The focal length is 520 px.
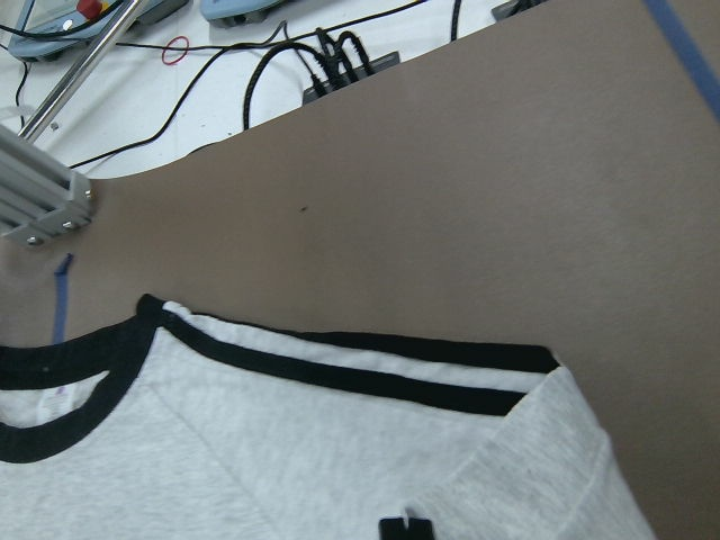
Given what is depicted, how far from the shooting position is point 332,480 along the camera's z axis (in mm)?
235

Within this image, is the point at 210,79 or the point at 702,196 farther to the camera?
the point at 210,79

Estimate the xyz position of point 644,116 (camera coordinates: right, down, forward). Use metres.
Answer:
(0.139, -0.075, 0.255)

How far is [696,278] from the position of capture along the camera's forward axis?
0.715ft

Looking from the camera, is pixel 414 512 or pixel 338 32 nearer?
pixel 414 512

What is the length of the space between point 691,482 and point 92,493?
0.286 meters

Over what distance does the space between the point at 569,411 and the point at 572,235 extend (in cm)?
8.9

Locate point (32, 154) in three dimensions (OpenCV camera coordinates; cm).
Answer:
(-20.8, -7.2, 32.8)

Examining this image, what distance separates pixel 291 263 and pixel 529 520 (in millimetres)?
178

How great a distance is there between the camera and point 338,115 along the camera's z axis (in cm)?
33.0

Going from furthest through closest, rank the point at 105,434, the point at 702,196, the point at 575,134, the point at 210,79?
the point at 210,79 → the point at 105,434 → the point at 575,134 → the point at 702,196

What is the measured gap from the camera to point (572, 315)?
0.230m

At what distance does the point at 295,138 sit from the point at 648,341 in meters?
0.232

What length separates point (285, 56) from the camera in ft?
1.753

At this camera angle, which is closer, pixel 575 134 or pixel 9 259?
pixel 575 134

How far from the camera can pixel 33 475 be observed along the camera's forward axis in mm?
301

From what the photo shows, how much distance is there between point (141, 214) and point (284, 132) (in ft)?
0.375

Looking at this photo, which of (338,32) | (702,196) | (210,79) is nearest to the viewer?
(702,196)

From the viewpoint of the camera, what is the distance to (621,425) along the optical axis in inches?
8.13

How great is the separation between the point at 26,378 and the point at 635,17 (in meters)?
0.419

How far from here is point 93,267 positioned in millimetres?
355

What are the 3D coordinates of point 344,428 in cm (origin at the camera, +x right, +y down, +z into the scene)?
(-0.8, 7.4, 24.1)

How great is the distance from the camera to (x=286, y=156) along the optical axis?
332 mm
